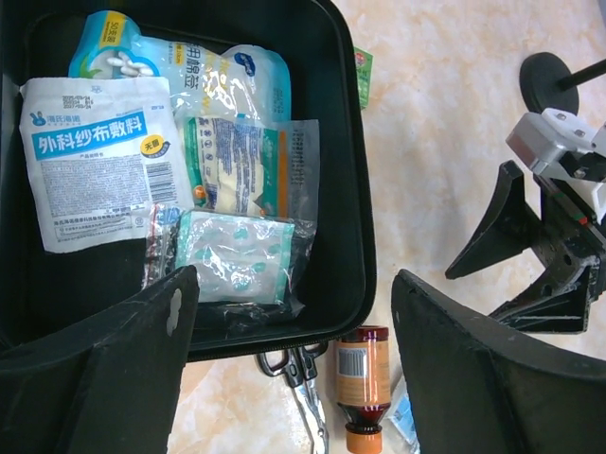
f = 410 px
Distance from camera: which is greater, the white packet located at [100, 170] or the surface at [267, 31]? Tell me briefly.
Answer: the surface at [267, 31]
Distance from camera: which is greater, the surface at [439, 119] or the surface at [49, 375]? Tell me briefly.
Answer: the surface at [439, 119]
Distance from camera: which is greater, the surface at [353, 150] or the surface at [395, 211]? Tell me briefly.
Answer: the surface at [395, 211]
